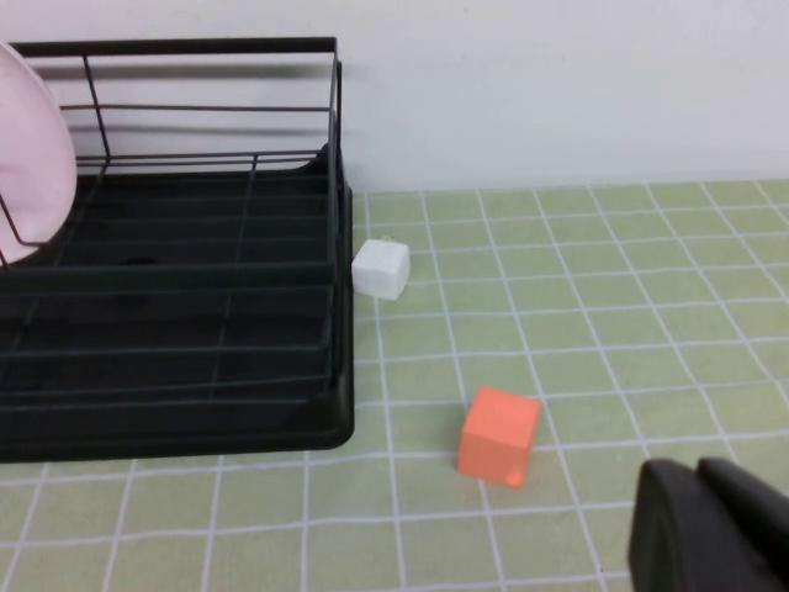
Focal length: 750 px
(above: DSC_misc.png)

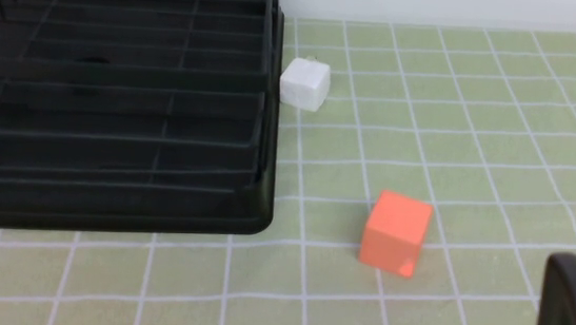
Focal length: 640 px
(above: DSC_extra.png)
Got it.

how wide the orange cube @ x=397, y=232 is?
roughly 36 mm
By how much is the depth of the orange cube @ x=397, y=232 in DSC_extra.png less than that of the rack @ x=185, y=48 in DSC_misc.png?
174 mm
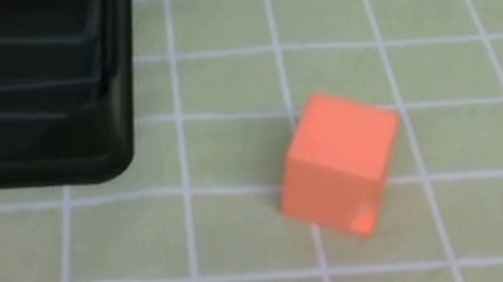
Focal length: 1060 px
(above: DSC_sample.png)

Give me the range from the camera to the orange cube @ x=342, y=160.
roughly 385 mm
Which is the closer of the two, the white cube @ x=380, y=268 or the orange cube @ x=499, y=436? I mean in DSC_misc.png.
the orange cube
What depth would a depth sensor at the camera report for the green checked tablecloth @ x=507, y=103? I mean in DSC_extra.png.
roughly 540 mm
